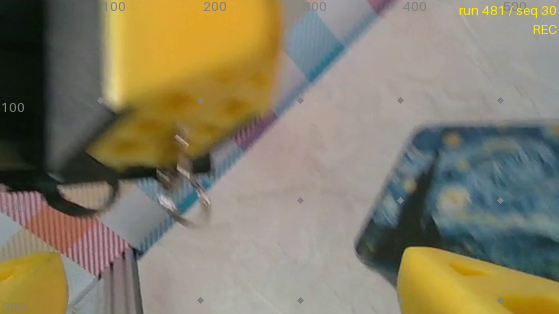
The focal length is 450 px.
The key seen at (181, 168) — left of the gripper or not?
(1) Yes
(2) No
(1)
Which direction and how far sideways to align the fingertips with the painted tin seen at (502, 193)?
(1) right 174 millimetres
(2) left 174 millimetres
(1)
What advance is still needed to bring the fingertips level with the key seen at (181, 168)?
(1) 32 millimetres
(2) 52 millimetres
(2)
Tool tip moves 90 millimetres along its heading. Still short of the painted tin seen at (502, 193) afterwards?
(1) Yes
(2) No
(1)
